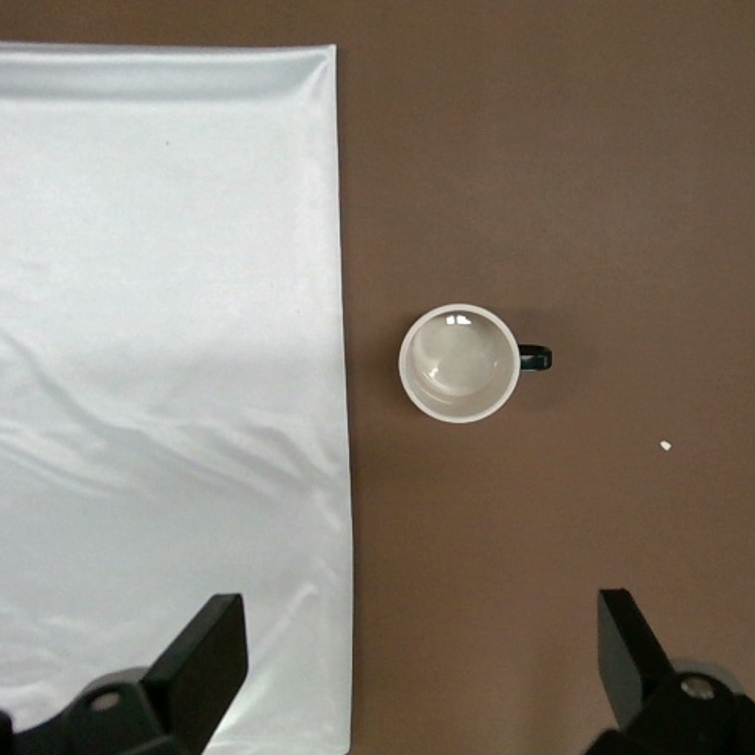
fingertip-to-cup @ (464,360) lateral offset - 16 millimeters to the right
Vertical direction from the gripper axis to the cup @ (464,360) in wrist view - up
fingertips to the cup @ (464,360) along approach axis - 405 millimeters
